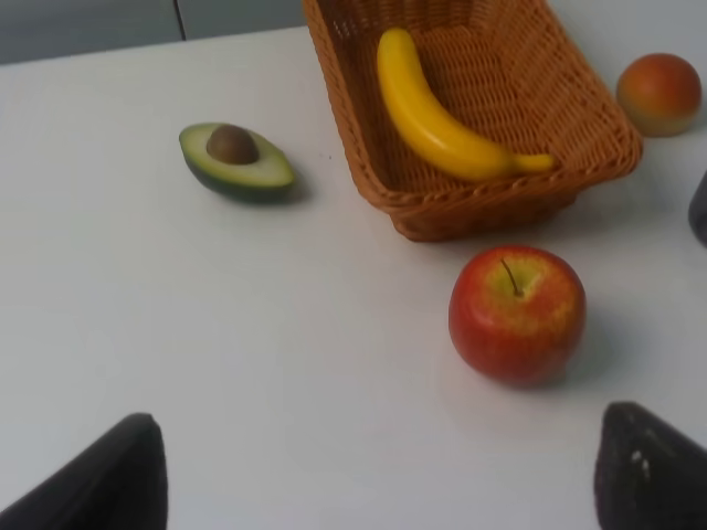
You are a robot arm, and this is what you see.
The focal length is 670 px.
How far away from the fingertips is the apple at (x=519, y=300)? Distance is 27.1 centimeters.
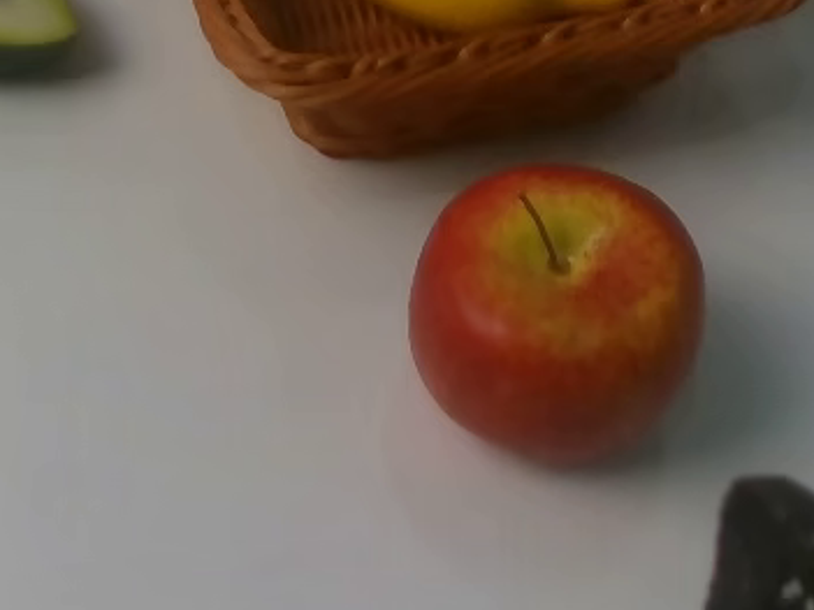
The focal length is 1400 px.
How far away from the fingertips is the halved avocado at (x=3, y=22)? Distance is 38.5 centimeters.
